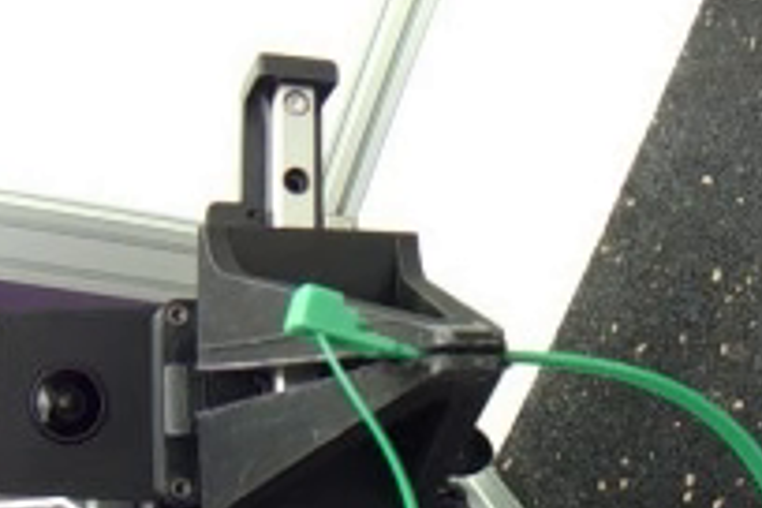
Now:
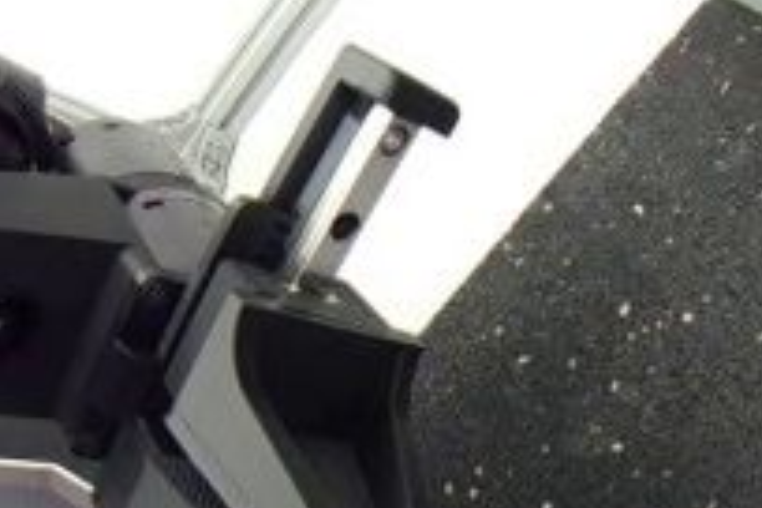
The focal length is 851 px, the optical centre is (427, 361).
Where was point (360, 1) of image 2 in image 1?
[430, 66]
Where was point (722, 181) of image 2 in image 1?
out of view
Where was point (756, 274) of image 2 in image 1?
out of view
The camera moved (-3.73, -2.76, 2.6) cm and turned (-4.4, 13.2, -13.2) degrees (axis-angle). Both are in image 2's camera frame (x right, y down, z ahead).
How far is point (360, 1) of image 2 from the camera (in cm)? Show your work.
In image 1: (430, 66)
Lens distortion: too large to triangulate
Depth ≈ 67.4 cm
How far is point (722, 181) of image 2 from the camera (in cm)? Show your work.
In image 1: out of view, so can't triangulate
Depth ≈ 39.3 cm
